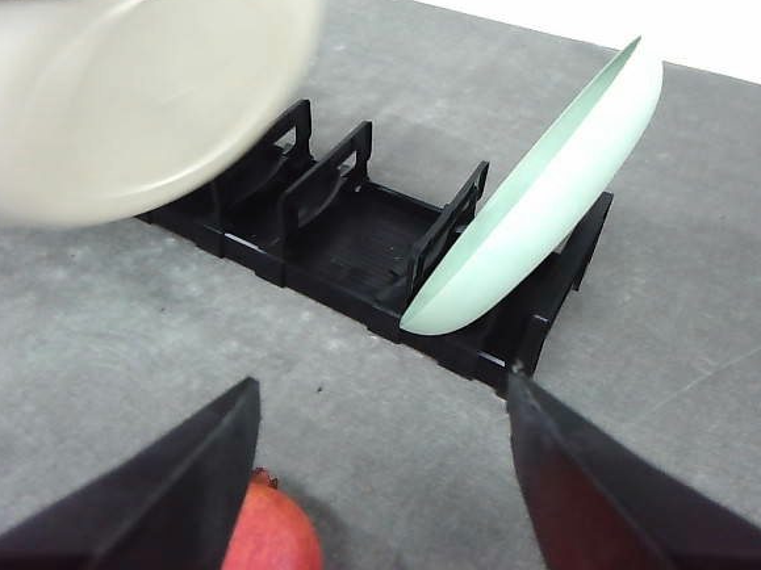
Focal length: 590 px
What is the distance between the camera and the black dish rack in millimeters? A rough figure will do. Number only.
433
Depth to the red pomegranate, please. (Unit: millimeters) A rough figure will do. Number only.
235
